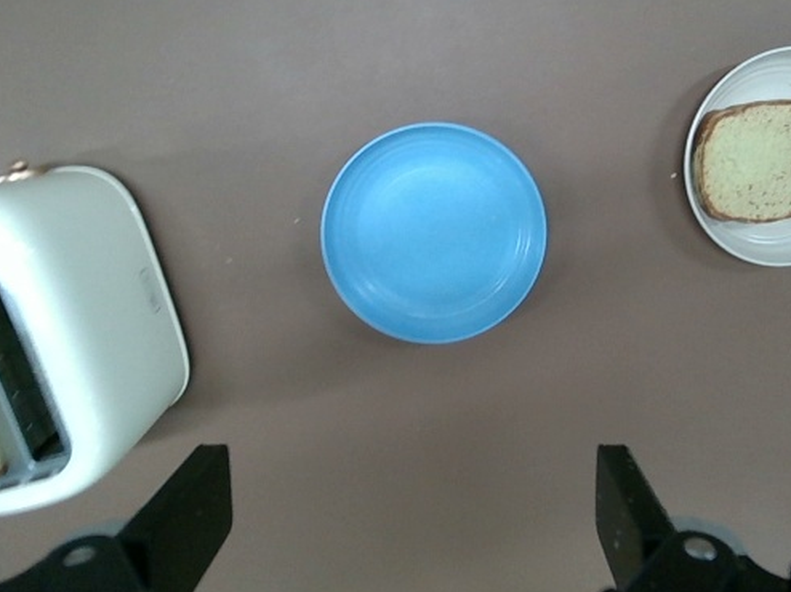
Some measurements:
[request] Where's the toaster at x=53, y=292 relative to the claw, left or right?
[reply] Left
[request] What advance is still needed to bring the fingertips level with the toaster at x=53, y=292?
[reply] About 9.6 in
